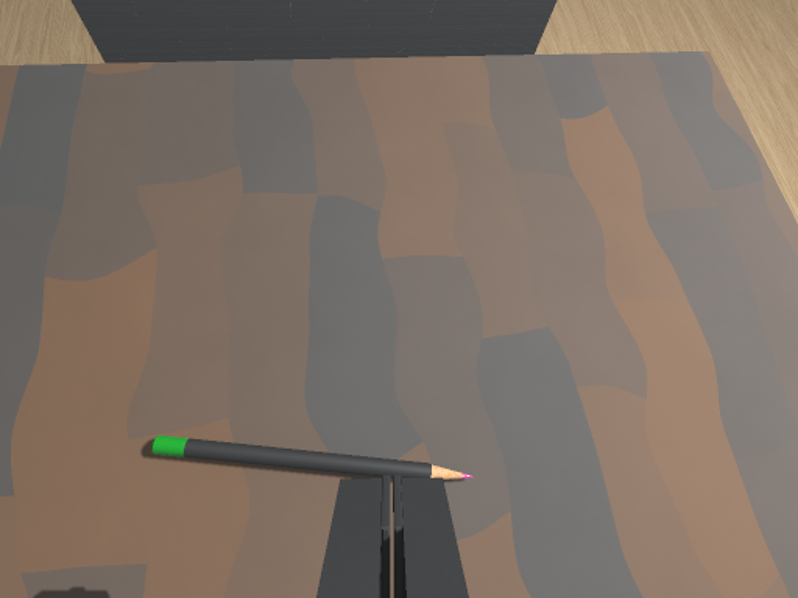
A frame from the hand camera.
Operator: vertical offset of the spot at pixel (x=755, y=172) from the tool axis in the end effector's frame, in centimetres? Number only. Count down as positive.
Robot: -10.5
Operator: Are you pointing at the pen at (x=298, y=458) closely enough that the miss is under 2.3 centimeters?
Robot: nope
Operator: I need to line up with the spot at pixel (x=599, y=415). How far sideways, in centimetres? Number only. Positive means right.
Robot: 10.7
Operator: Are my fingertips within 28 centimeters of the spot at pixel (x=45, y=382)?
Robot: yep
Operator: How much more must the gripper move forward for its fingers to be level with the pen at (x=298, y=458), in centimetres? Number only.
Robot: 10.4
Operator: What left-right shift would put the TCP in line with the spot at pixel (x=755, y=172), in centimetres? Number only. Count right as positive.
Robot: 24.3
